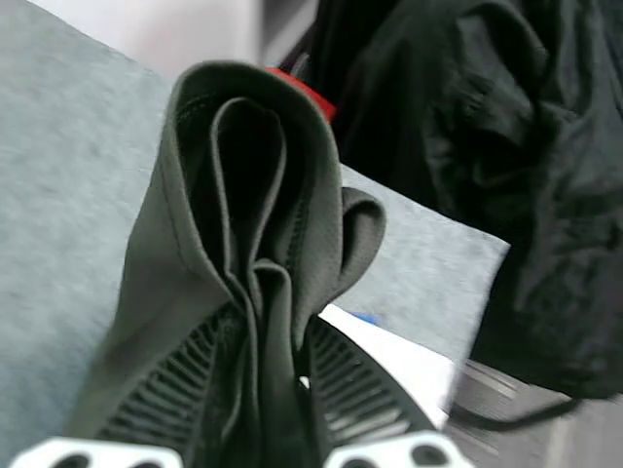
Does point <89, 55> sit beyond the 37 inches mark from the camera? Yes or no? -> No.
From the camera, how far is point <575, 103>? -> 20.1 inches.
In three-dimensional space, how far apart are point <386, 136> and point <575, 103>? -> 9.0 inches.
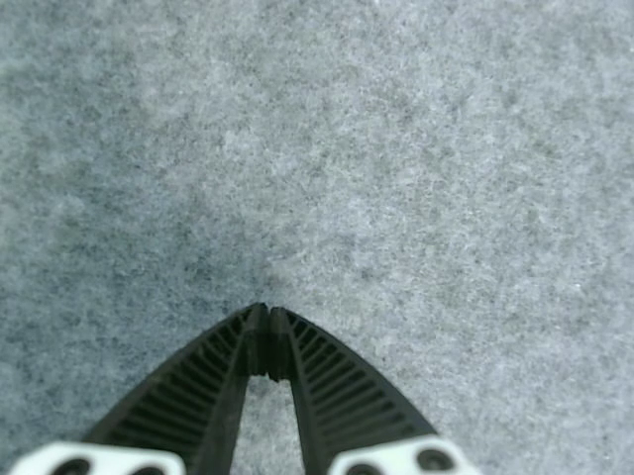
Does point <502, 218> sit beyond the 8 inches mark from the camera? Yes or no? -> No.
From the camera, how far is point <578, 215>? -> 5.8 inches.
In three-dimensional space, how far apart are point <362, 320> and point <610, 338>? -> 3.2 inches.
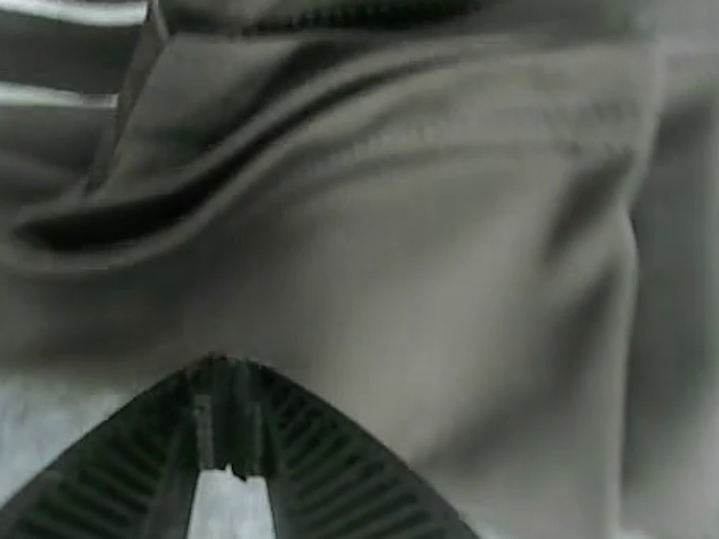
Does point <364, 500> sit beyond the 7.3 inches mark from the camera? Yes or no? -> No.
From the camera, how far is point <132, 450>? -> 3.9 inches.
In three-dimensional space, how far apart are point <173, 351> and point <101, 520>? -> 2.0 inches.
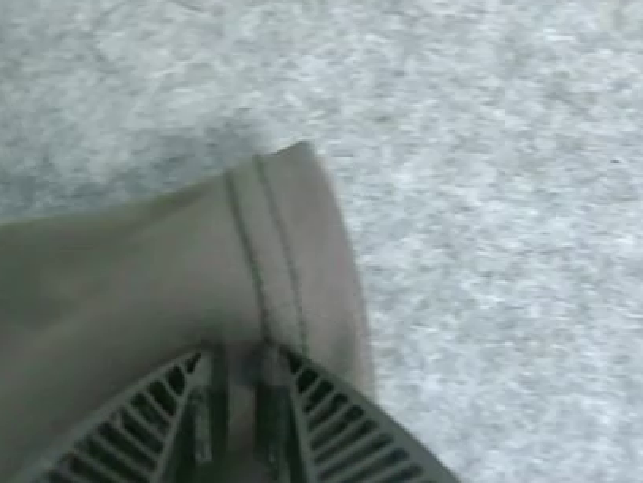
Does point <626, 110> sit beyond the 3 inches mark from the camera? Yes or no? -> Yes.
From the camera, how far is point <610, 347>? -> 6.6 inches.
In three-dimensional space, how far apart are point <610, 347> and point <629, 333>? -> 0.2 inches.
